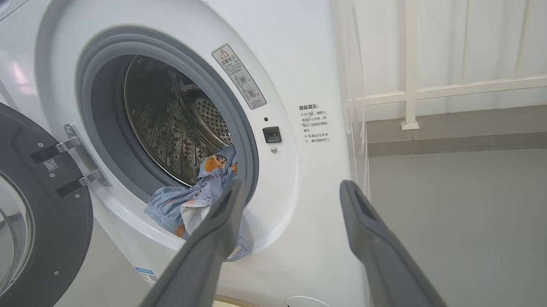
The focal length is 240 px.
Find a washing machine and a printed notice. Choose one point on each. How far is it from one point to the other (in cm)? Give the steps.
Washing machine: pixel (132, 36), depth ≈ 30.0 cm
Printed notice: pixel (224, 54), depth ≈ 28.0 cm
Gap in the image plane ≈ 12.9 cm
Depth gap = 30.0 - 28.0 = 2.0 cm
Straight-line distance = √(gap in the image plane² + depth gap²) = √(12.9² + 2.0²) = 13.1 cm
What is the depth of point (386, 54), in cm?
100.0
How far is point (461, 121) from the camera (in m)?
1.037
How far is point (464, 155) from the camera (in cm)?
94.5
